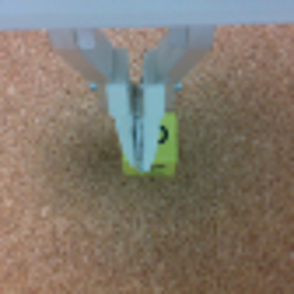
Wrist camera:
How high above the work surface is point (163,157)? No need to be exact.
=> 0.04 metres
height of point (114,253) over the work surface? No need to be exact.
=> 0.00 metres
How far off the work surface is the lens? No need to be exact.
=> 0.25 metres
